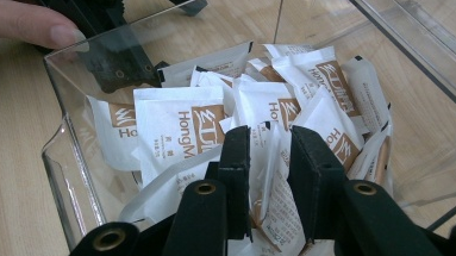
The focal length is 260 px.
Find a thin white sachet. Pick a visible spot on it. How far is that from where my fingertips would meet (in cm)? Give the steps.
Where the fingertips would meet: at (268, 145), depth ≈ 11.2 cm
Thin white sachet: at (181, 111), depth ≈ 14.4 cm
Ahead = object depth - fingertip depth = 14.4 - 11.2 = 3.2 cm
Right of the fingertips ≈ -4.6 cm
Down from the fingertips ≈ -1.7 cm
Straight-line distance = √(ahead² + right² + down²) = √(3.2² + (-4.6)² + (-1.7)²) = 5.9 cm
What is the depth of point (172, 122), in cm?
14.0
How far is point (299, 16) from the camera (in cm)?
17.5
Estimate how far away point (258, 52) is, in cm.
18.8
